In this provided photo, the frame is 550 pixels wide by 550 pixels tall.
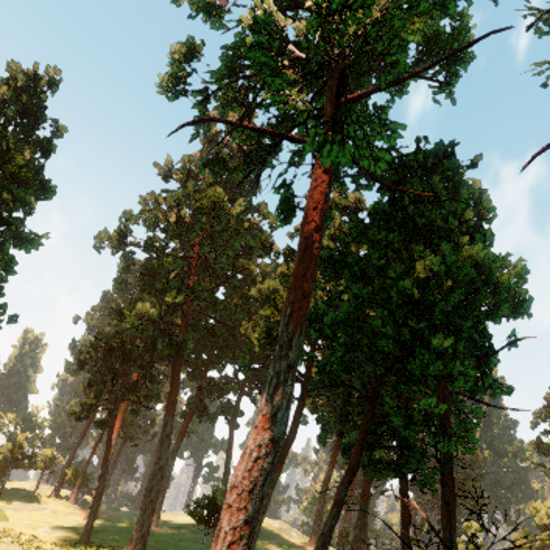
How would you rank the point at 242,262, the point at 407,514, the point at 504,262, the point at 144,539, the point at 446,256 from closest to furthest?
the point at 446,256 < the point at 407,514 < the point at 504,262 < the point at 144,539 < the point at 242,262

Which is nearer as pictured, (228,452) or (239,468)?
(239,468)

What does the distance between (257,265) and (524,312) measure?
35623 mm

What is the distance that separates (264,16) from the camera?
49.0 ft

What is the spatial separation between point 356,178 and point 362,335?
776 cm

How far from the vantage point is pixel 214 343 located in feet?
157

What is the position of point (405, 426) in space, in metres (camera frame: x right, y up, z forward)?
(4.52, -5.47, 18.07)

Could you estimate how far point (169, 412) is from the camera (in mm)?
36549

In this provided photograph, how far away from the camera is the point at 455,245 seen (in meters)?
24.6

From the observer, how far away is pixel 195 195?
38588mm

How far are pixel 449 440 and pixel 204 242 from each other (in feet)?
92.6

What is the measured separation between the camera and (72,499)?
51.1 m

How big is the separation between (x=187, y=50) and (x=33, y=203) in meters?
11.1

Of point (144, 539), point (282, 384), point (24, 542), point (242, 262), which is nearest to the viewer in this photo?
point (282, 384)

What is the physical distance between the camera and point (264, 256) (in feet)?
155

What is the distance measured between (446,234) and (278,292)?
49.0 feet

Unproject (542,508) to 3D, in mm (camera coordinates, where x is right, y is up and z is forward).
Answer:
(31039, -27985, 61185)

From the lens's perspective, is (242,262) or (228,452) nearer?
(228,452)

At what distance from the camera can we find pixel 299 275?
17.5 metres

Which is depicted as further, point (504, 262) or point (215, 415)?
point (215, 415)

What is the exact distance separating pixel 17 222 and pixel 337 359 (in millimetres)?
20267

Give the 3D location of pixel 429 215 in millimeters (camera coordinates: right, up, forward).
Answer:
(6366, 2273, 23645)

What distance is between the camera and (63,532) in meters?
34.0
